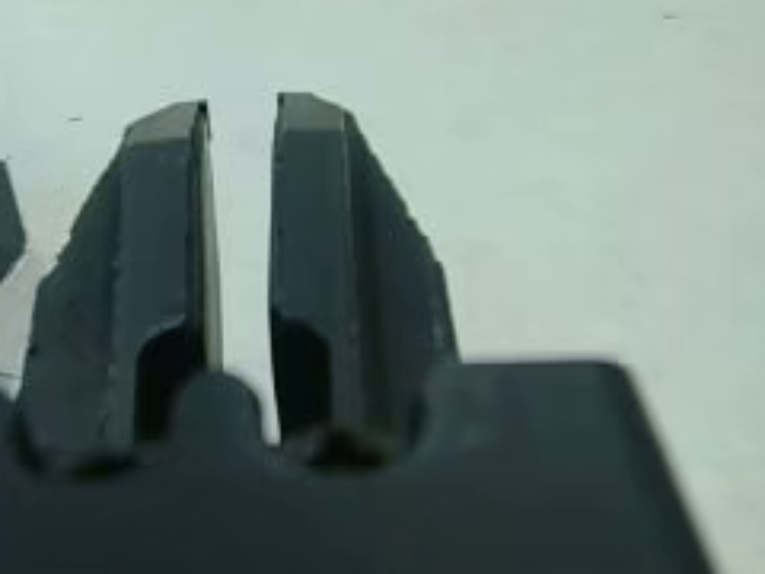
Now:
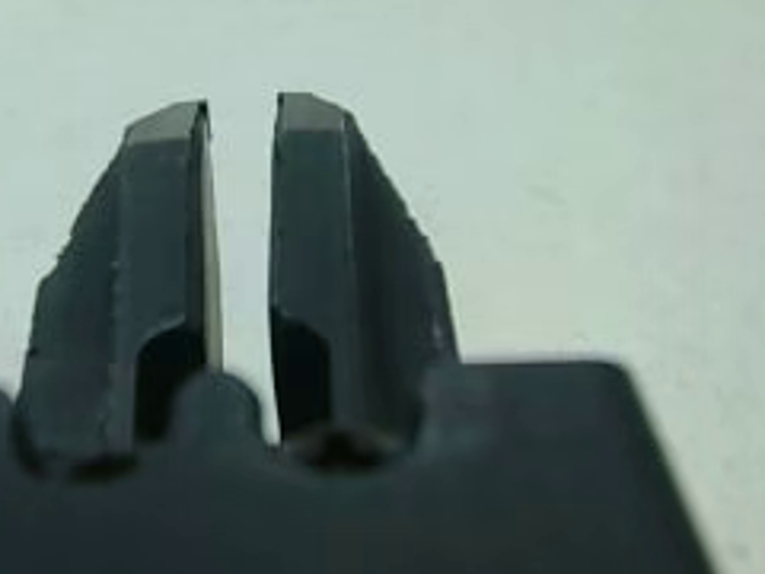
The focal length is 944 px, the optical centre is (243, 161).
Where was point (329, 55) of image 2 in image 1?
[508, 87]
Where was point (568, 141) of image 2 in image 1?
out of view
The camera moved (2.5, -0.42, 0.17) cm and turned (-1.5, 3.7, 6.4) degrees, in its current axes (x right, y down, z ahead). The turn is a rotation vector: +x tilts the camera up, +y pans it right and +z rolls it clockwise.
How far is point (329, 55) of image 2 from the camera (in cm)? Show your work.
In image 1: (508, 87)
Lens distortion: small
Without the rotation = (508, 87) rotated by (1.5, -3.7, -6.4) degrees = (433, 38)
Shift in x = 433 - 329 = 104 px
Pixels from centre = 433 - 243 = 190 px
Depth = (focal length · move right - pixels from centre · move ahead) / shift = (944 · 2.5 - 190 · 0.17) / 104 = (2360 - 32.3) / 104 = 2327.7 / 104 = 22.4 cm
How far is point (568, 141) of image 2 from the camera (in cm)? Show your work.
In image 1: out of view, so can't triangulate
Depth by eye ≈ 18.9 cm
